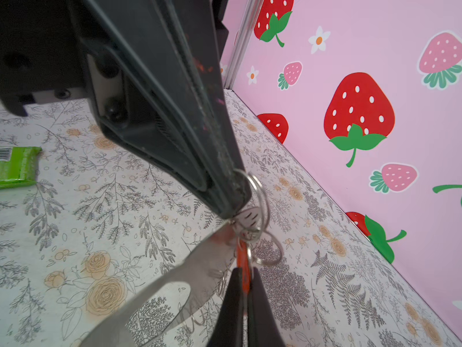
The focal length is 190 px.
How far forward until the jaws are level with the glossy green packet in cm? 17.2
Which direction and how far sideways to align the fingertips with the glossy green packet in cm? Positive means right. -30.6
